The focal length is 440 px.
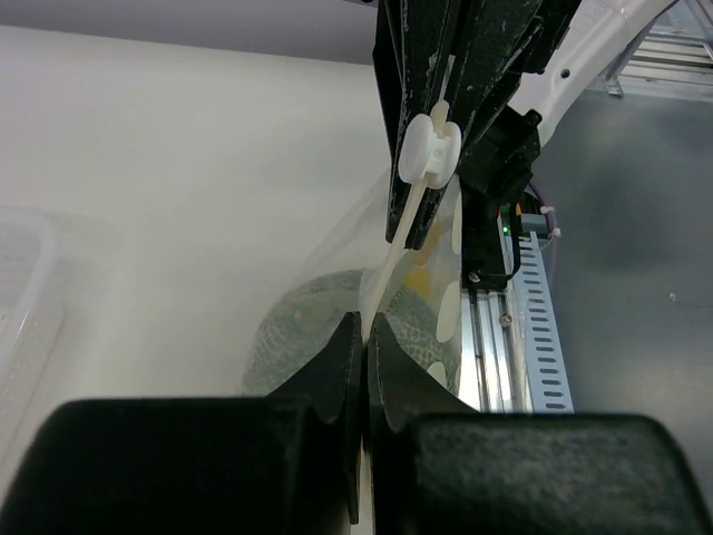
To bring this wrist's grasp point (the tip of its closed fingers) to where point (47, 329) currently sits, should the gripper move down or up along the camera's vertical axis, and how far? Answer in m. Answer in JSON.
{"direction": "down", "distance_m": 0.031}

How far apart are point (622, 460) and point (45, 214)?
540 millimetres

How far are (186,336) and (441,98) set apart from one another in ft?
1.16

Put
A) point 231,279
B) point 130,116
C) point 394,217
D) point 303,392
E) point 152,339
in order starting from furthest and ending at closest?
1. point 130,116
2. point 231,279
3. point 152,339
4. point 394,217
5. point 303,392

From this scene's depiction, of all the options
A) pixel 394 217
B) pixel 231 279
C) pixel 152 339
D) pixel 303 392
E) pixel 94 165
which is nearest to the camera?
pixel 303 392

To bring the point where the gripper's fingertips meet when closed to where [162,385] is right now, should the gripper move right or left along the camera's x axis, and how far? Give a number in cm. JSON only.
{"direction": "left", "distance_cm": 17.3}

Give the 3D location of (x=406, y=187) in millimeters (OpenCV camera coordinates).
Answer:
(12, -22, 117)

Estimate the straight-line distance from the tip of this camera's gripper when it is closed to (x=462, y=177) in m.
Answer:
0.28

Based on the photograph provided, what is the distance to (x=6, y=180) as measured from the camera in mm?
458

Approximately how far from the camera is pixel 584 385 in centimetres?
41.2

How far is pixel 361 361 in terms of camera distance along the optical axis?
0.10 meters

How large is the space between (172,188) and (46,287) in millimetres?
196

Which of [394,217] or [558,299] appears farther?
[558,299]

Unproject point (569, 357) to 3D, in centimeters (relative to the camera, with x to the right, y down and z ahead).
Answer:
(20.4, 8.7, 42.4)

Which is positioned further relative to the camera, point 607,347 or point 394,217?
point 607,347

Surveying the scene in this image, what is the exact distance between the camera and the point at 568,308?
452 millimetres

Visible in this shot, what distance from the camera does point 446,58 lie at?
10.6cm

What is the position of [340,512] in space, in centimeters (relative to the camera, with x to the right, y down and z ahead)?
(-0.4, 3.9, 7.0)

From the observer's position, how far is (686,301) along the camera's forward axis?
1.537 ft

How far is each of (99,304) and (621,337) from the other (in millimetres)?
510

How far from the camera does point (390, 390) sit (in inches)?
3.24

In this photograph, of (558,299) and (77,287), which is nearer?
(77,287)

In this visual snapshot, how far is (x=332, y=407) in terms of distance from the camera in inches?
2.85

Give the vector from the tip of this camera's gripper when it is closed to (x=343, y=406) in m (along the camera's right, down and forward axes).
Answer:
(-0.004, 0.004, -0.076)

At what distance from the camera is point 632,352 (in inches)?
17.03

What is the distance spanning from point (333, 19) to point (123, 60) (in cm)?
28.7

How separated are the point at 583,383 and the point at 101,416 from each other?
1.490 ft
